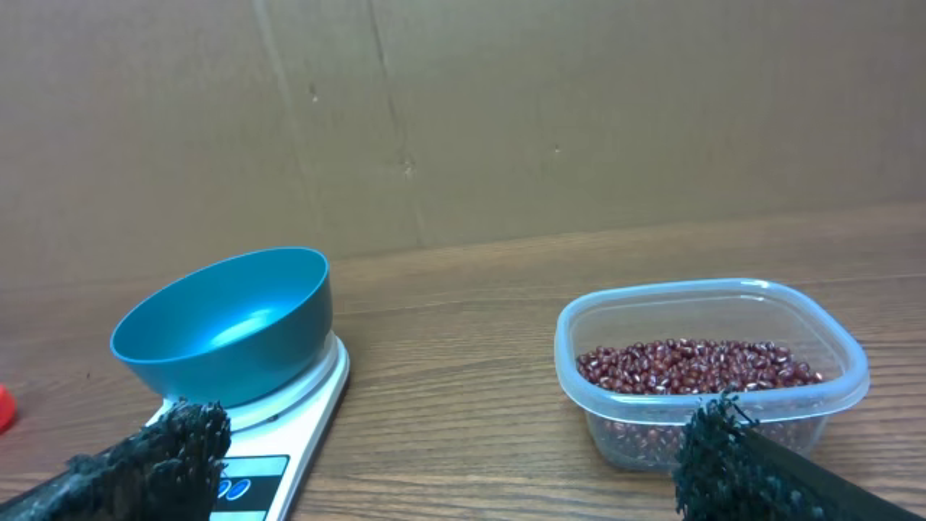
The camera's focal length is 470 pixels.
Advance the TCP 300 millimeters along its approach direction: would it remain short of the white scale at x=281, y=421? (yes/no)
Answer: No.
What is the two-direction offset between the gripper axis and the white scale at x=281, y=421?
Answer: 133 millimeters left, 184 millimeters down.
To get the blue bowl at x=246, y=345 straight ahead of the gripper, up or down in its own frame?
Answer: Down.
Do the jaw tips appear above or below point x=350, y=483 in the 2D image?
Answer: Above.
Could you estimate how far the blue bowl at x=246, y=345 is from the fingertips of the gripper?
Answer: Around 262 millimeters.
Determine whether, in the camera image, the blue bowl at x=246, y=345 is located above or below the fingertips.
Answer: Above.
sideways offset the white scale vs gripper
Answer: 133 millimeters left.
